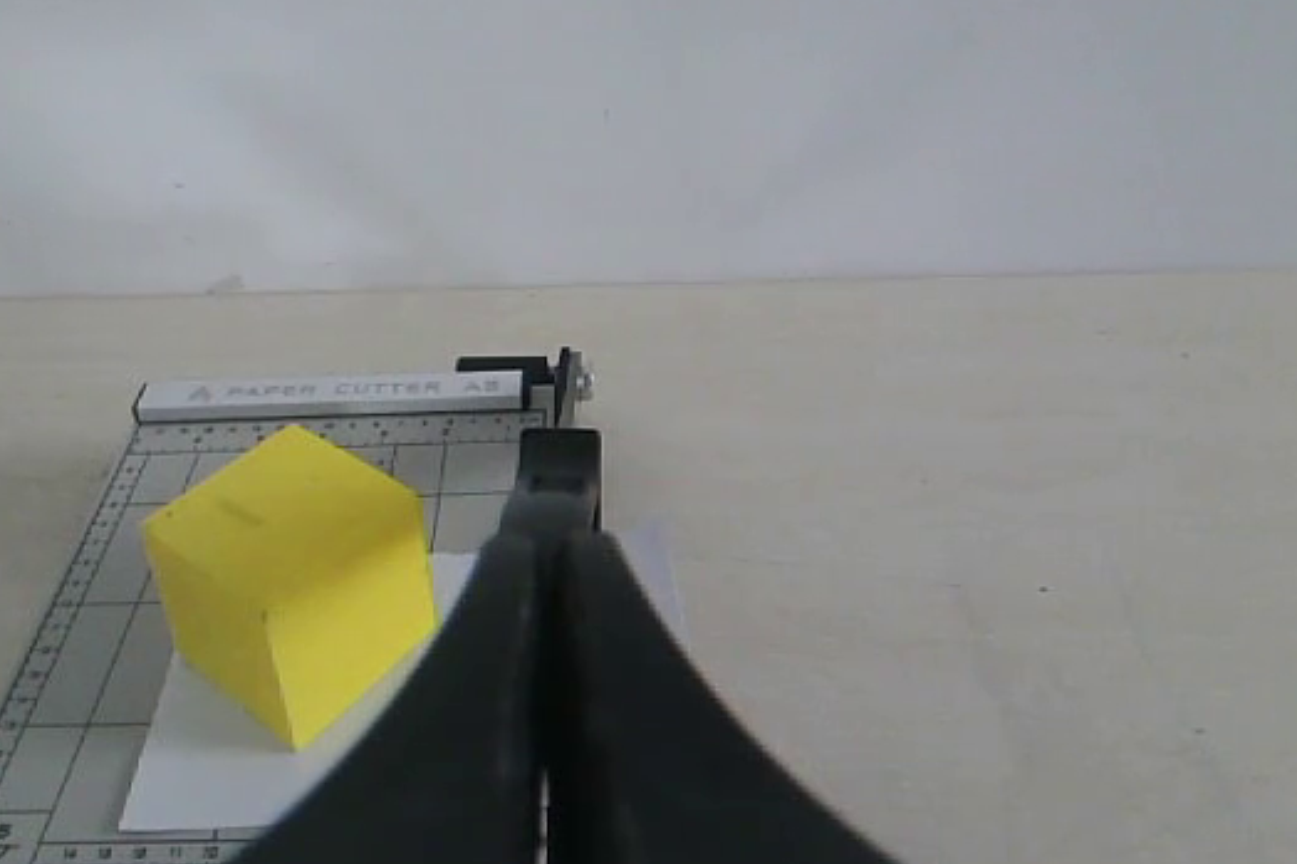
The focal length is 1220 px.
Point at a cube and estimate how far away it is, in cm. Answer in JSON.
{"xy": [290, 580], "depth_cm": 35.2}
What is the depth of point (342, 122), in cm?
61.1
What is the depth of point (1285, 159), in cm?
59.1
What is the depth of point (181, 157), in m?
0.627
